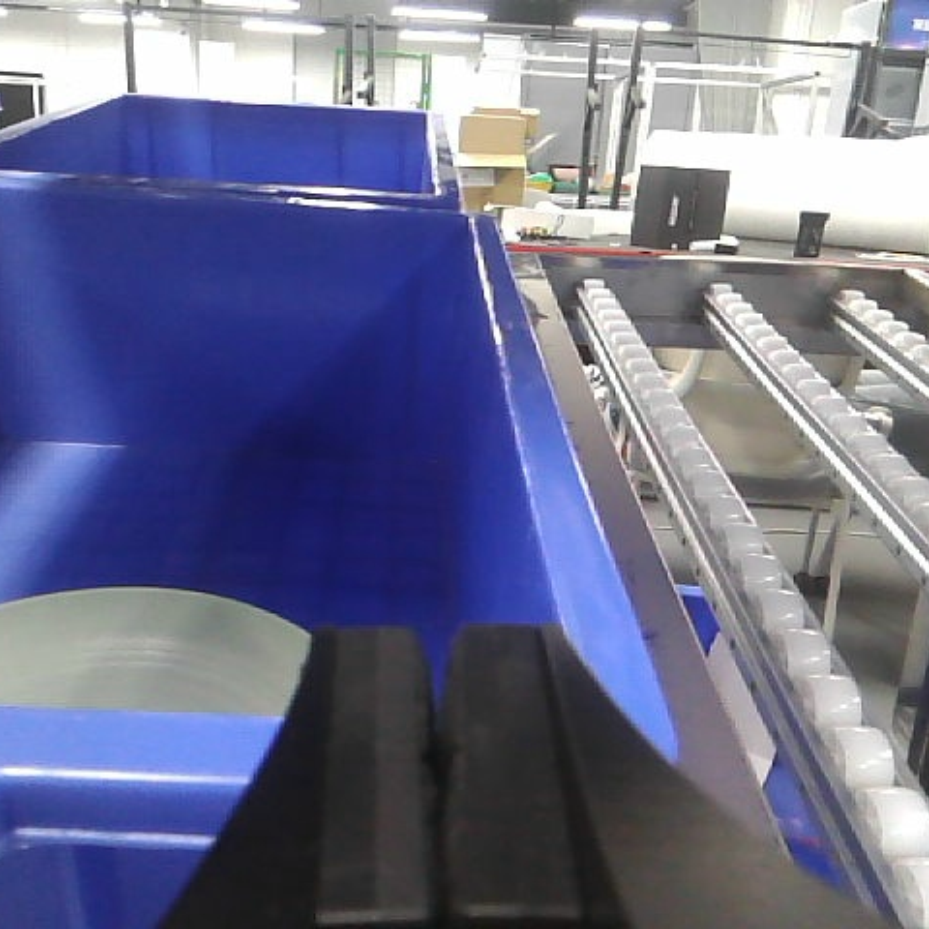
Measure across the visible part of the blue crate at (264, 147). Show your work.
Physical span ≈ 33.8 cm
Endpoints: (9, 128), (451, 161)
Apparent span = √((451 - 9)² + (161 - 128)²) = 443 px
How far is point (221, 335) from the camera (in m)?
0.61
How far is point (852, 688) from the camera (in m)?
0.47
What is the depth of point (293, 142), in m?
1.00
